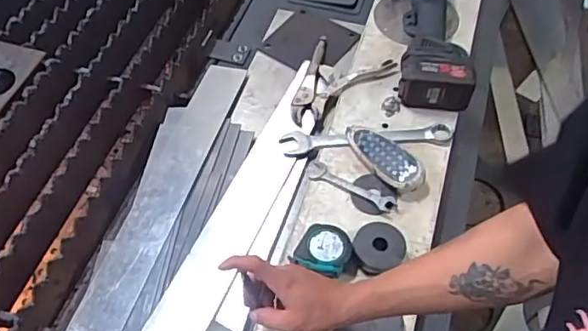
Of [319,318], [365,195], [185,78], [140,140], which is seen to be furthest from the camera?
[185,78]

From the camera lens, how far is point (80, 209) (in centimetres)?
90.0

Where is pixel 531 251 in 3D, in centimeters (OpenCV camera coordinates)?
(21.2, 7.7, 49.7)

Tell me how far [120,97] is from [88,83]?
0.085m

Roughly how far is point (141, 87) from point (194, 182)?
0.983ft

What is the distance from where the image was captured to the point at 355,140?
0.908 metres

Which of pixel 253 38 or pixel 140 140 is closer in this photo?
pixel 140 140

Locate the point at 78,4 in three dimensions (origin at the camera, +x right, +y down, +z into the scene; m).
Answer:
(-0.475, -0.355, 1.199)

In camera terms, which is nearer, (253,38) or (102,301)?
(102,301)

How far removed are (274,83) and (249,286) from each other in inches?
18.61

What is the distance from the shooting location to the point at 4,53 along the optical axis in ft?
3.592

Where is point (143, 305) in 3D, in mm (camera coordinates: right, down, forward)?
(-217, 202, 787)

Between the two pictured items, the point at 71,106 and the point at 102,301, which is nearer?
the point at 102,301

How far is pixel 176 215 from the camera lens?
2.860 feet

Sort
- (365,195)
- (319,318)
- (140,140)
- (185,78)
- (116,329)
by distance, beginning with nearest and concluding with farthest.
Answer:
(319,318), (116,329), (365,195), (140,140), (185,78)

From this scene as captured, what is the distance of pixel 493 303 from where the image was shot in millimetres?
537

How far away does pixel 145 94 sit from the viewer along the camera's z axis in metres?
1.094

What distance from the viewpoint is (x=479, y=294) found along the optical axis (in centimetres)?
53.5

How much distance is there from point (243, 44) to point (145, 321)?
22.87 inches

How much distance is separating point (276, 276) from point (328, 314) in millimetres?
75

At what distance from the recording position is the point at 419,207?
85.7 centimetres

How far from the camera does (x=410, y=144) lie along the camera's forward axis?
92.5 centimetres

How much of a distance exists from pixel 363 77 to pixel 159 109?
38.4 centimetres
